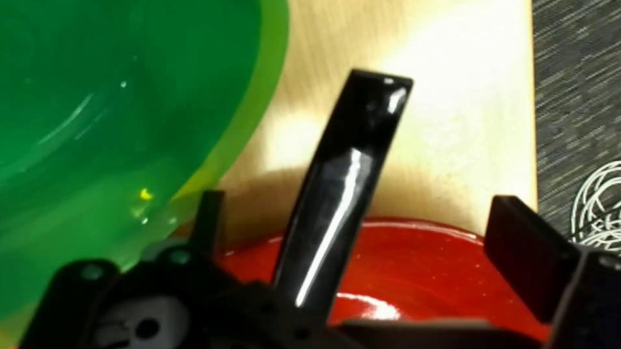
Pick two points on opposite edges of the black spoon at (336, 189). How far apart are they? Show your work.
Real span ≈ 1.7 cm
Endpoints: (305, 178), (370, 202)
Span in the image = sqrt((370 - 305)^2 + (202 - 178)^2) = 69 px
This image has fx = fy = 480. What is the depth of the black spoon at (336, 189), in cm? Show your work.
Distance from the camera = focal length * real span / span in the image = 480 * 1.7 / 69 = 11.8 cm
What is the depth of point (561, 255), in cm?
12.4
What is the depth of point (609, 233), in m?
1.707
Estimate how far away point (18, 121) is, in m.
0.151
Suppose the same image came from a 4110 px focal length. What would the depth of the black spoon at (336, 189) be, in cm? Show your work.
Distance from the camera = focal length * real span / span in the image = 4110 * 1.7 / 69 = 101.3 cm
